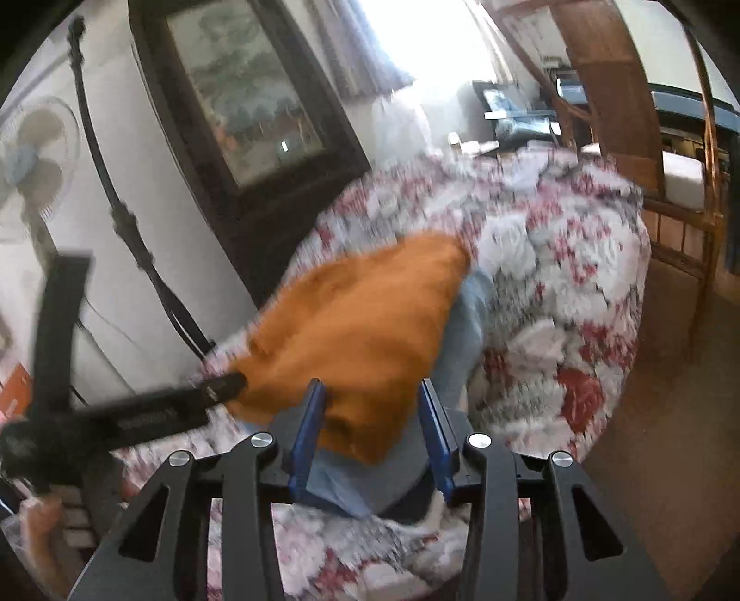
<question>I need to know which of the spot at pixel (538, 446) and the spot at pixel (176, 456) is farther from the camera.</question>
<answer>the spot at pixel (538, 446)</answer>
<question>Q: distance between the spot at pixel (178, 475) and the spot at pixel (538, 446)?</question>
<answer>around 11.3 in</answer>
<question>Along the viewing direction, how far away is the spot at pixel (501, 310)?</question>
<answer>around 12.4 in</answer>
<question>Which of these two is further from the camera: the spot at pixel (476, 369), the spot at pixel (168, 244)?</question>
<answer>the spot at pixel (168, 244)</answer>
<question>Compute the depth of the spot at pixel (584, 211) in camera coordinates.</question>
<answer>around 10.3 in</answer>
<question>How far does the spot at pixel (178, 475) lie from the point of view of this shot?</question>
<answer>around 2.2 in</answer>
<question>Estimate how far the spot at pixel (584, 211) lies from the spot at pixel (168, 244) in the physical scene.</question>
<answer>around 47.9 in</answer>
